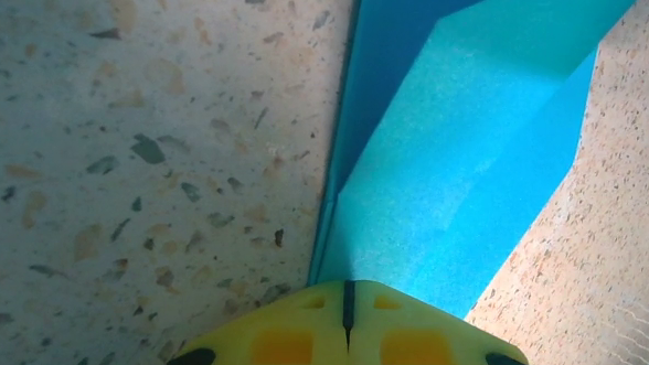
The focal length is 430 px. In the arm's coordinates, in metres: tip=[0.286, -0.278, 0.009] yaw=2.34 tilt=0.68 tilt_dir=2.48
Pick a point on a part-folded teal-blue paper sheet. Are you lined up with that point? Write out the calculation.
Part-folded teal-blue paper sheet: at (455, 102)
Going straight down, the gripper lands at: (342, 296)
Gap right in the picture ≈ 0.025 m
Gap up in the picture ≈ 0.042 m
Picture right, in the arm's axes = (cos(yaw), sin(yaw)) = (cos(2.34), sin(2.34)) = (-0.696, 0.718)
Picture up, in the arm's axes = (-sin(yaw), cos(yaw)) = (-0.718, -0.696)
Move = gap right × picture right + gap up × picture up = 0.025 × (-0.696, 0.718) + 0.042 × (-0.718, -0.696) = (-0.048, -0.011) m
Target = tip + move = (0.286, -0.278) + (-0.048, -0.011) = (0.238, -0.289) m
Distance to move = √((-0.048)² + (-0.011)²) = 0.049 m
Lined up (within 0.02 m)? 0.049 ≥ 0.02, so no
